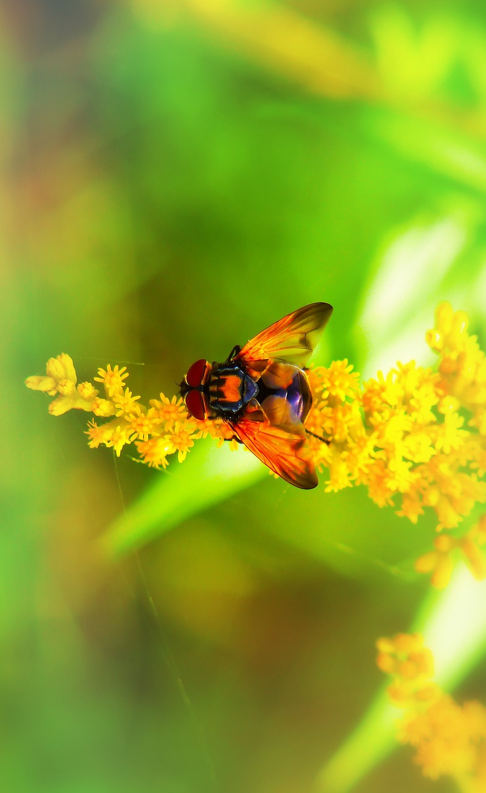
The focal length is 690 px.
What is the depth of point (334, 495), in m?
0.057
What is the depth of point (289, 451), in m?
0.053
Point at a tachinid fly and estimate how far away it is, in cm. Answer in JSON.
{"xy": [265, 391], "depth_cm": 5.5}
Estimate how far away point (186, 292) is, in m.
0.060
